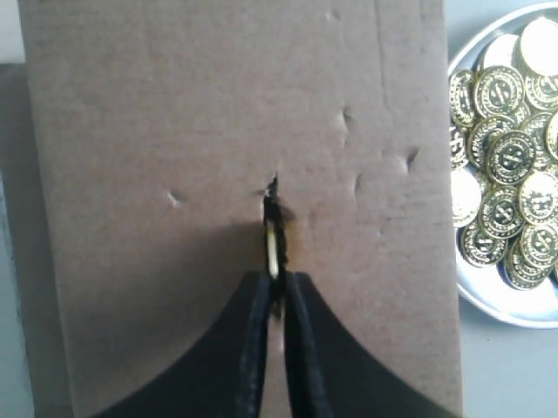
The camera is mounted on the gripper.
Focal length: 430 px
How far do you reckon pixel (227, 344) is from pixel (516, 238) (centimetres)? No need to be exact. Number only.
26

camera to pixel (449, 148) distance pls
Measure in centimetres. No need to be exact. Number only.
15

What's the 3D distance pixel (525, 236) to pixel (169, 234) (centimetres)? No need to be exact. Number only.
24

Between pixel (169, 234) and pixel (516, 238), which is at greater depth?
pixel (516, 238)

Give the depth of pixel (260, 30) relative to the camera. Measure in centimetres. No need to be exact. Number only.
14

